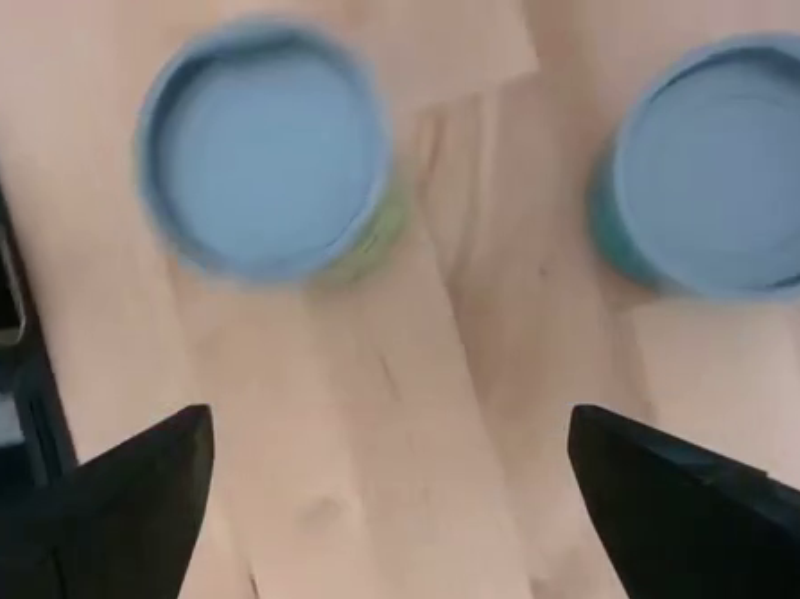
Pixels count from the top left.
If the hand keeps moving straight where it points, how far until the fingertips are level with the blue-grey lid located at column 264, row 128, in m? Roughly is fine. 0.06 m
How far must the arm move sideways so the gripper is aligned with the blue-grey lid located at column 264, row 128, in m? Roughly is fine. 0.03 m left
In the end effector frame, what up/down move lines me up with the blue-grey lid located at column 264, row 128, in m? Roughly is fine. 0.05 m up
